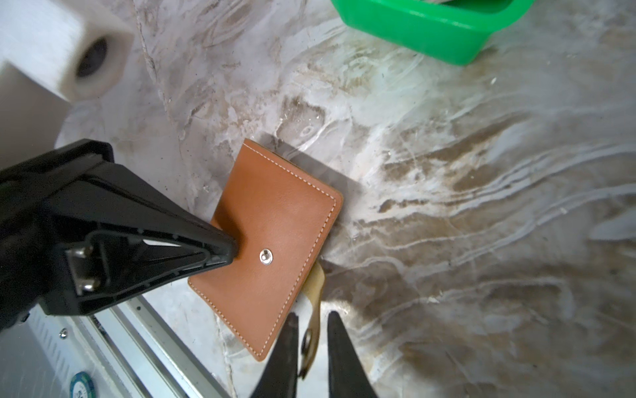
**Which way in the onboard image, up or down, gets the tool pointing at the small green plastic tray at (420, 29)?**
In the wrist camera frame, the gripper points at the small green plastic tray by going up.

**In which lateral direction, left or right, does the small green plastic tray sit relative to the gripper?**
In the photo, the small green plastic tray is found to the right of the gripper.

**would 0.02 meters of forward travel leave the gripper short of the small green plastic tray**
Yep.

